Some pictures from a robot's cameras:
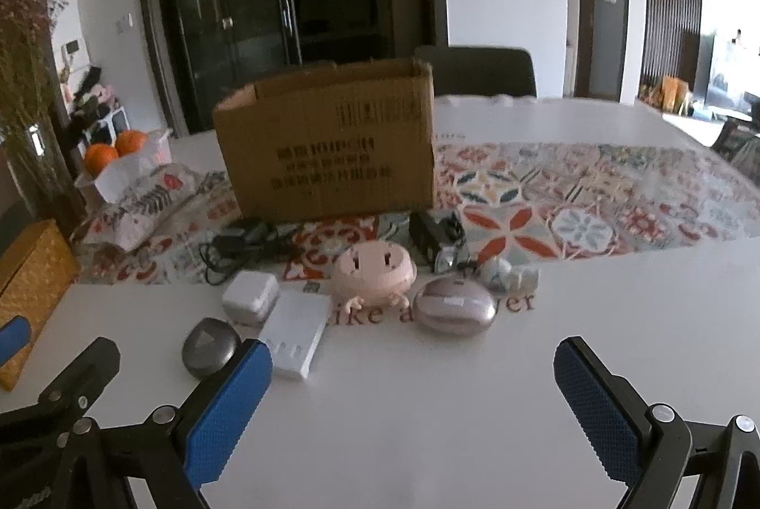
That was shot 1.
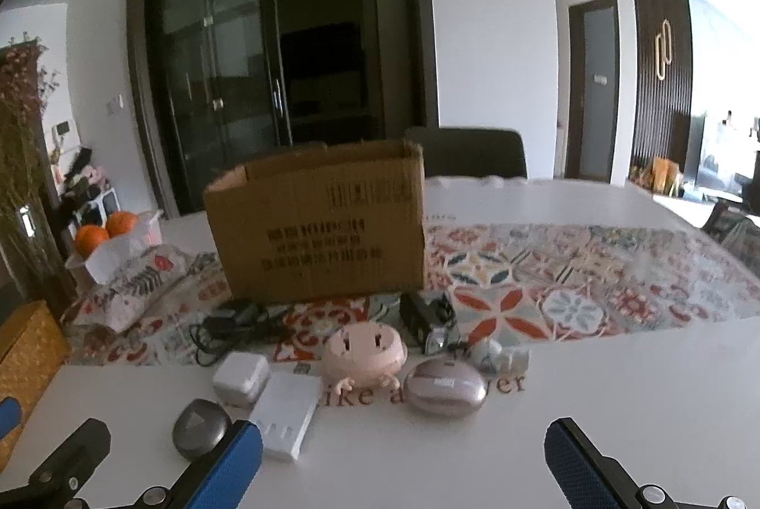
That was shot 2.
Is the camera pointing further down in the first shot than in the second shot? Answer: yes
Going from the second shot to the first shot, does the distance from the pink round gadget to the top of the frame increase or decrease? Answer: decrease
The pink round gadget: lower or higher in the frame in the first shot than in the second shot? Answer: higher
